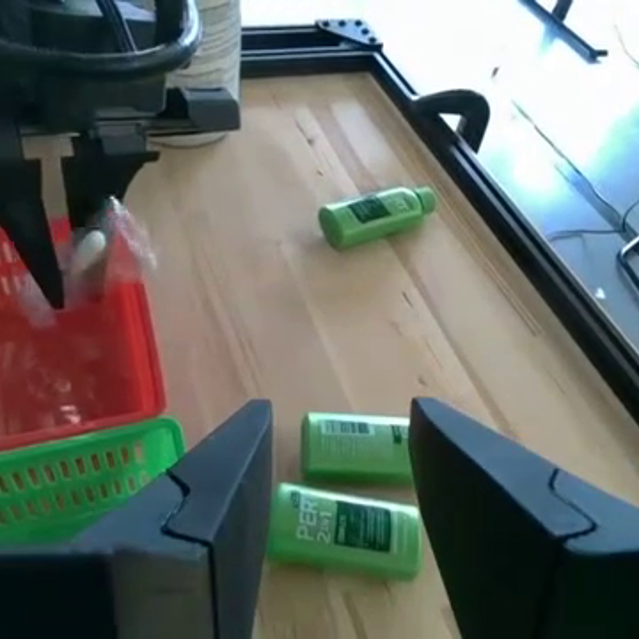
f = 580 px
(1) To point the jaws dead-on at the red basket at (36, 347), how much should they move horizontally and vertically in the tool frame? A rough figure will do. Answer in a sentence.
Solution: Move the gripper 17 centimeters to the left and 9 centimeters down.
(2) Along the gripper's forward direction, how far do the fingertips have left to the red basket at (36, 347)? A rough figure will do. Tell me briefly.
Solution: Still 24 centimeters.
